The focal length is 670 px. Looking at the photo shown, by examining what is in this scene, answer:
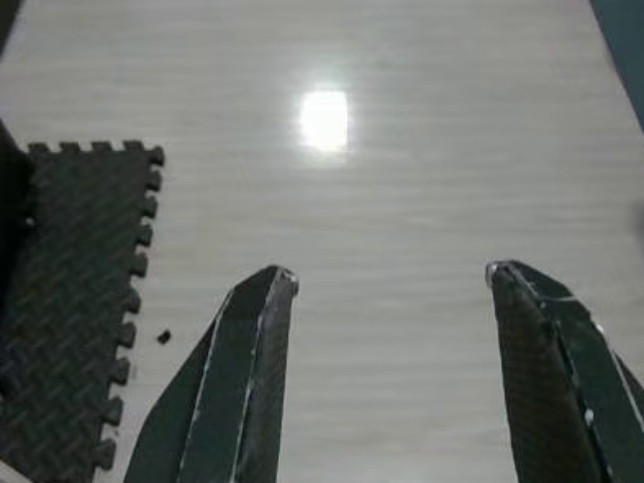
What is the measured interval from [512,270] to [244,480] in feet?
0.180

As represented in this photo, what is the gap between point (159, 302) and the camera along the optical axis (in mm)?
983

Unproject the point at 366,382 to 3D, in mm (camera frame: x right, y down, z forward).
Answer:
(57, 181, 878)

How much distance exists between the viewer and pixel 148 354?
939 millimetres

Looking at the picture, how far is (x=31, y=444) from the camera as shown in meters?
0.873

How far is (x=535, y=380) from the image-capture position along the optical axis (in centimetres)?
8.8

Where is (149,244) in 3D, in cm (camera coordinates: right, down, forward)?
(-26.2, 0.5, 104.7)

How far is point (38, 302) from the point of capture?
3.258ft

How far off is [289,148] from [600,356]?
1074mm

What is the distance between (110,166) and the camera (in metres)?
1.140

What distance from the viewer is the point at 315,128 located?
1.163 metres

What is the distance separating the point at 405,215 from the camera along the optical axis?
103.7 centimetres

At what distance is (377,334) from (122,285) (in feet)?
1.251

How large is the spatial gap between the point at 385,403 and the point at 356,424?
45 mm

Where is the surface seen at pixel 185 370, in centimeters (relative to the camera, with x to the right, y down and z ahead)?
(-1.7, 1.6, 8.6)

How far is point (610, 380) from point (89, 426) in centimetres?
90.1

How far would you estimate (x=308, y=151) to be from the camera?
113.1cm
